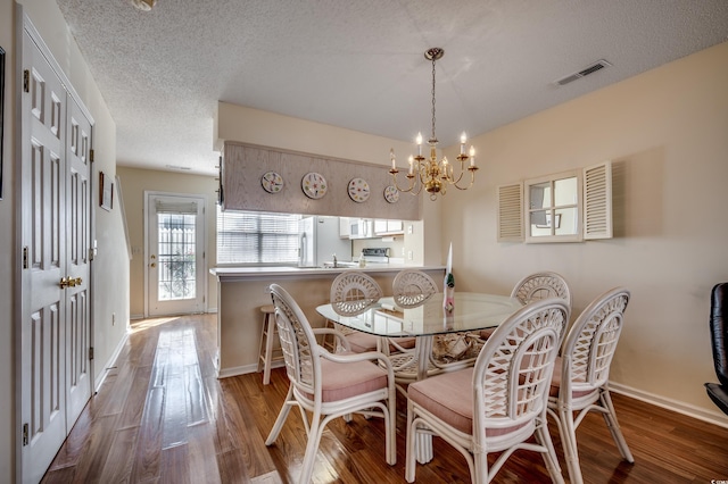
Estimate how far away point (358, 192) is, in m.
3.977
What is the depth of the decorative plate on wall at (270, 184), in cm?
341.0
